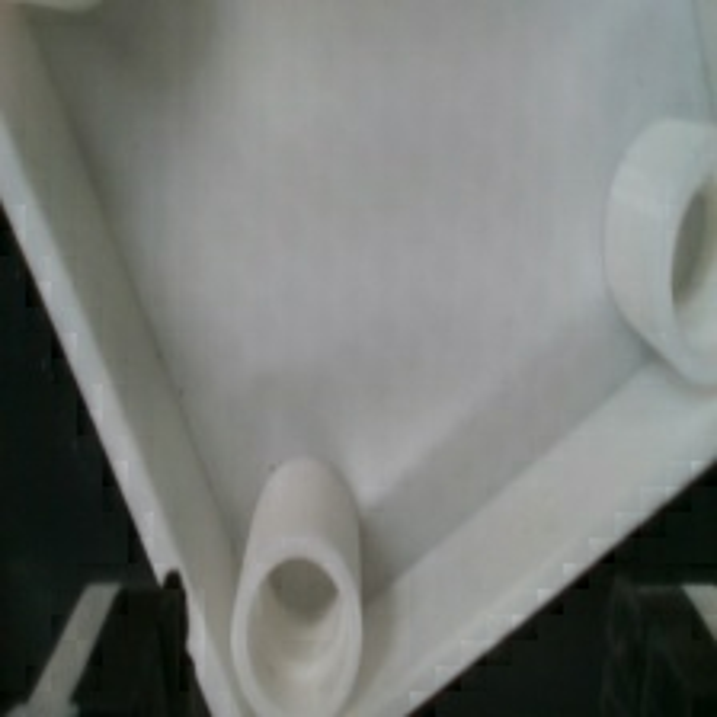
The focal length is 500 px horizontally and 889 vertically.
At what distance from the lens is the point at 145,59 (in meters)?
0.127

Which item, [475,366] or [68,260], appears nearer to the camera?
[68,260]

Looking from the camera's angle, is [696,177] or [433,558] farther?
[433,558]

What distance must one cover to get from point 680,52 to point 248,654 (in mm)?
142

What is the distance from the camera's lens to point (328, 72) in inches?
5.11

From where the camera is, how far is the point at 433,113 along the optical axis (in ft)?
0.436

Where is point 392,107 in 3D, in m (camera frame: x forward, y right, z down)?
(0.132, 0.007, -0.036)

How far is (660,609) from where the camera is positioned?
0.074 m

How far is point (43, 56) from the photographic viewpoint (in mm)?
124

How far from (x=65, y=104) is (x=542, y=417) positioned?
13.6 centimetres

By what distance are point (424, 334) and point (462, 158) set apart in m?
0.029

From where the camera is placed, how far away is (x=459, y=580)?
0.140m

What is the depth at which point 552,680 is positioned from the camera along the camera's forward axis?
168mm

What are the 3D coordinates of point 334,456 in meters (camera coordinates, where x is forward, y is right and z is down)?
(0.147, -0.008, 0.017)

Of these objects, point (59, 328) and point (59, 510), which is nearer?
point (59, 328)

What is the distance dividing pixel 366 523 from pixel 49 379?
9.2 centimetres

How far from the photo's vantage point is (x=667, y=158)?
0.407 feet

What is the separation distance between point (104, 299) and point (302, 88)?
0.056 metres

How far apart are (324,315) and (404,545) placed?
0.047m

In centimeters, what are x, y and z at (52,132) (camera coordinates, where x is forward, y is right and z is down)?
(12.0, -7.3, -2.9)

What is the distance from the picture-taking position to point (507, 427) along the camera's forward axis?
0.148 m
